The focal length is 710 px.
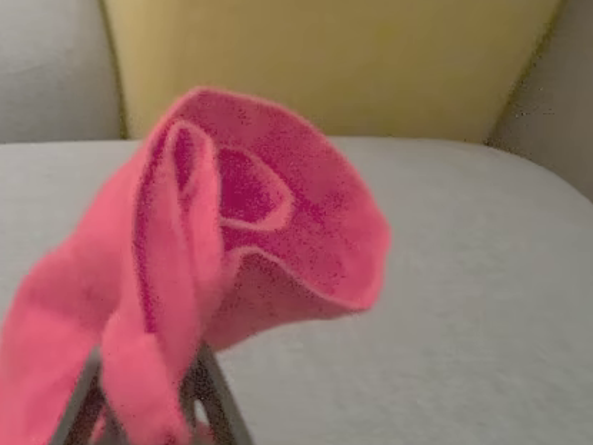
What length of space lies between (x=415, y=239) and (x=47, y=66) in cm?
32.3

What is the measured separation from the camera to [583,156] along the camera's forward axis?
23.18 inches

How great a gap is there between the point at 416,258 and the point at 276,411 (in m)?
0.14

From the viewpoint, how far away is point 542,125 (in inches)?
24.44

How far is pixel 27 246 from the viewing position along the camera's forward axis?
1.113 feet

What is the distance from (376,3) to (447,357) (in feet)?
0.87

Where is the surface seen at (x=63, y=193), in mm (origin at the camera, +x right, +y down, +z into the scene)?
(-128, -17, 378)

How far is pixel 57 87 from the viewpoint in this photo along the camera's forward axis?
556 mm

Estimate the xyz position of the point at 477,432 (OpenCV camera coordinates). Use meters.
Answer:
(0.079, 0.093, 0.324)

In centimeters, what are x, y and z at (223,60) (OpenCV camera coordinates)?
(-5.3, -11.4, 51.7)

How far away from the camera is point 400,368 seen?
0.34 metres

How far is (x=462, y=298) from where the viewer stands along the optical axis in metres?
0.39

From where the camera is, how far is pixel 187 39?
1.669 feet

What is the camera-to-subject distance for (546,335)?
1.267 ft

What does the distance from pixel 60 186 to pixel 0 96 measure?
18.9 cm

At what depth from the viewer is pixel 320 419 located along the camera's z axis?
1.000 ft
